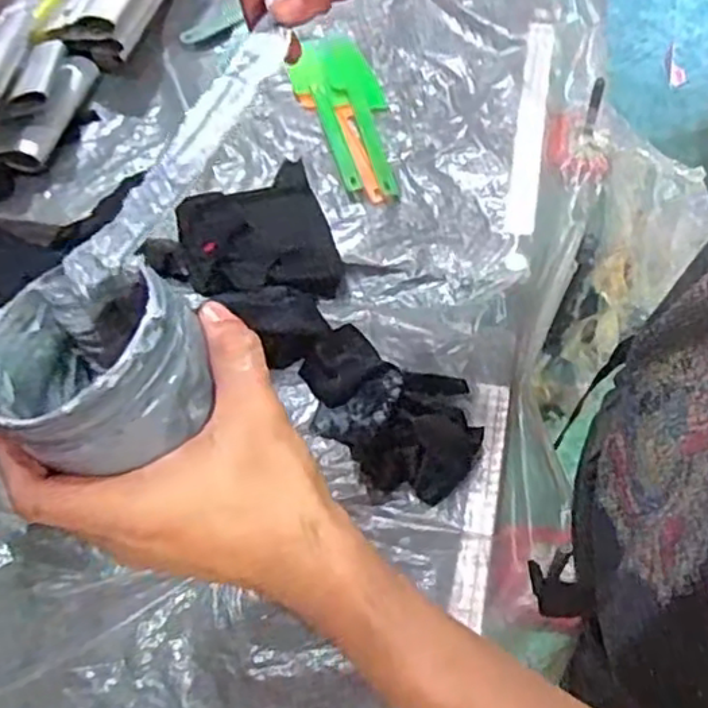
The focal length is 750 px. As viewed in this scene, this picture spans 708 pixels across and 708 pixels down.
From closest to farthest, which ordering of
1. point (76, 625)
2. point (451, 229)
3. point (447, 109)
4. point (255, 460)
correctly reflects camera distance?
point (255, 460) < point (76, 625) < point (451, 229) < point (447, 109)

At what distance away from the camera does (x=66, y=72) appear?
90.7 cm

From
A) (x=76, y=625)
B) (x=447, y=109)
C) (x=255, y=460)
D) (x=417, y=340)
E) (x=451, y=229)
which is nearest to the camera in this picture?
(x=255, y=460)

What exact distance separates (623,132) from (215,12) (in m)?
0.52

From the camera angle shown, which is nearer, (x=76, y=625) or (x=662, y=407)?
(x=662, y=407)

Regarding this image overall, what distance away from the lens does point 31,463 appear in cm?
32.8

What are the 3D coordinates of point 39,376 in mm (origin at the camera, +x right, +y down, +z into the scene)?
(-143, 12, 370)

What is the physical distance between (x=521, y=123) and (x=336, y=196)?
0.23m

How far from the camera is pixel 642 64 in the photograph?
7.070ft

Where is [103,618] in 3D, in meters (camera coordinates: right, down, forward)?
(-0.187, 0.201, 0.588)

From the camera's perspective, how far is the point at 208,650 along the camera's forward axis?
57.3 centimetres

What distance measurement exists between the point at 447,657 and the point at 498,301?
1.465 ft

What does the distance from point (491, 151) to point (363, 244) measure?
7.27 inches

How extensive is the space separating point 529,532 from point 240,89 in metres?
0.41

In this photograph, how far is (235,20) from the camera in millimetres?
969

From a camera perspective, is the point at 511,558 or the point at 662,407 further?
the point at 511,558

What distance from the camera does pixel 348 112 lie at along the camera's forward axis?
86.6 cm

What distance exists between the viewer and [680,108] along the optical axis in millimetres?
2056

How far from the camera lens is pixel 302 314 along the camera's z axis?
0.69m

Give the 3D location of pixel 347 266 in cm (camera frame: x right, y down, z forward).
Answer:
(-0.3, -8.6, 75.8)

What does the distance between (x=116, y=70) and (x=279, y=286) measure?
37.7 cm

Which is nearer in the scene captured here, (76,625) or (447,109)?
(76,625)

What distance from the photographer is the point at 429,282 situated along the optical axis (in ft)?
2.42
